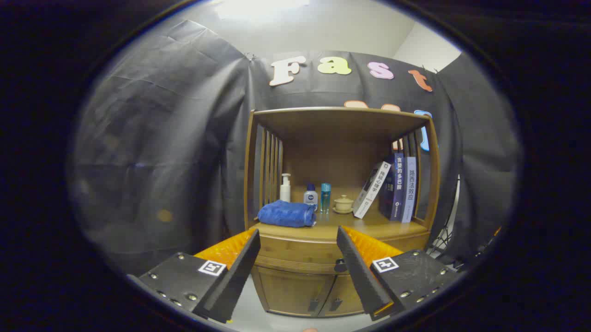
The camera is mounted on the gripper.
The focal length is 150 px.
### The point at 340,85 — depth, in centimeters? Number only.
82.8

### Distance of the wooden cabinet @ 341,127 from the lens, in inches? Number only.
21.9

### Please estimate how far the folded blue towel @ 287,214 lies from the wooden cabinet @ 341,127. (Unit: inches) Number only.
16.6

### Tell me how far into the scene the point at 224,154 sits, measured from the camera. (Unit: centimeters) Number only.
77.5

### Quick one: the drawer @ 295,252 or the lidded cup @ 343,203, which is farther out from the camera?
lidded cup

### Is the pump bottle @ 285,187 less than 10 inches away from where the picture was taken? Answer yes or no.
no

